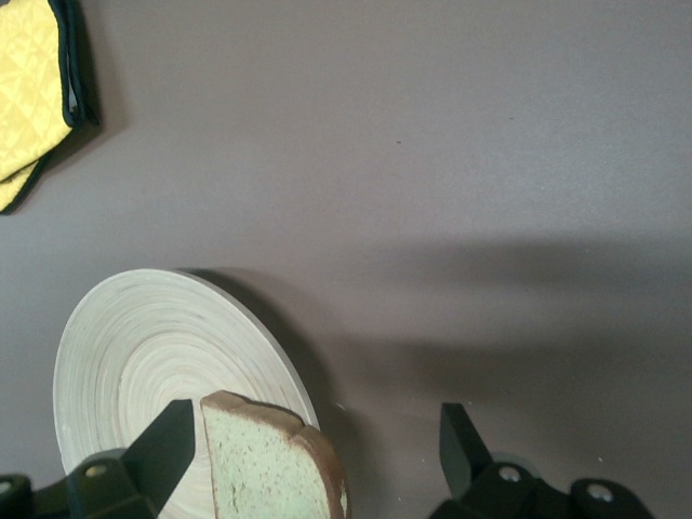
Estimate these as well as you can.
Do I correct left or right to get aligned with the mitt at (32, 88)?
Left
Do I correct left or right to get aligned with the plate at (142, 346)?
Left
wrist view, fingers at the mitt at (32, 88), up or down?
Up
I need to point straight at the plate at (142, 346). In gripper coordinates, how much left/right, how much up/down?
0.179 m left, 0.045 m down
